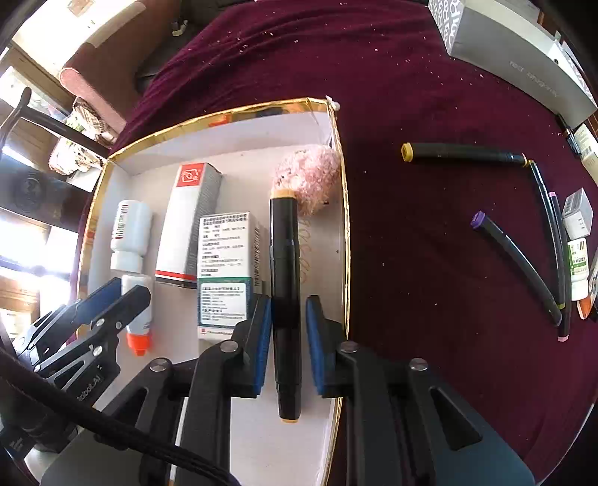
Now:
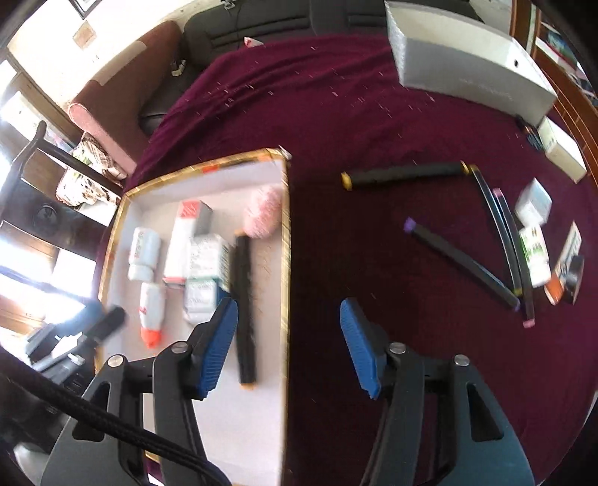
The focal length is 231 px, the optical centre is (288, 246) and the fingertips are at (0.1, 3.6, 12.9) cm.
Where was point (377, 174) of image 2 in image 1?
[438, 146]
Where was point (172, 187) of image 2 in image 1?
[169, 145]
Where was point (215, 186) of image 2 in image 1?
[227, 145]
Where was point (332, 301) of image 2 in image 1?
[388, 307]
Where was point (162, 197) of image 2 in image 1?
[156, 158]
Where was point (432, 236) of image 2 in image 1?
[498, 234]
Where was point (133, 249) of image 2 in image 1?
[116, 228]
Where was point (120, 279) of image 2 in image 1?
[101, 267]
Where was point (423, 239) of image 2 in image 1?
[489, 236]
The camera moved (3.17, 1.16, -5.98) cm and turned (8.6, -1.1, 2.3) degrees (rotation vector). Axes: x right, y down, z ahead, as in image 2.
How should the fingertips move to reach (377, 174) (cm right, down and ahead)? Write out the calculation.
In image 1: (438, 146)
Lens distortion: too large to triangulate
Estimated depth ≈ 20.6 cm
Right of the camera ≈ 8.8 cm
Down from the camera ≈ -7.1 cm
Offset = (right, down, depth) - fingertips = (8.8, -7.1, 20.6) - (0.1, 3.6, 12.9) = (8.7, -10.7, 7.7) cm
Is that point where the fingertips would close? no
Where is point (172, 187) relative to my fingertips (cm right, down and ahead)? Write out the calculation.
In image 1: (169, 145)
Lens distortion: too large to triangulate
Estimated depth ≈ 25.4 cm
Right of the camera ≈ -14.3 cm
Down from the camera ≈ -7.3 cm
Offset = (right, down, depth) - fingertips = (-14.3, -7.3, 25.4) - (0.1, 3.6, 12.9) = (-14.4, -10.9, 12.5) cm
Is that point where the fingertips would close? no
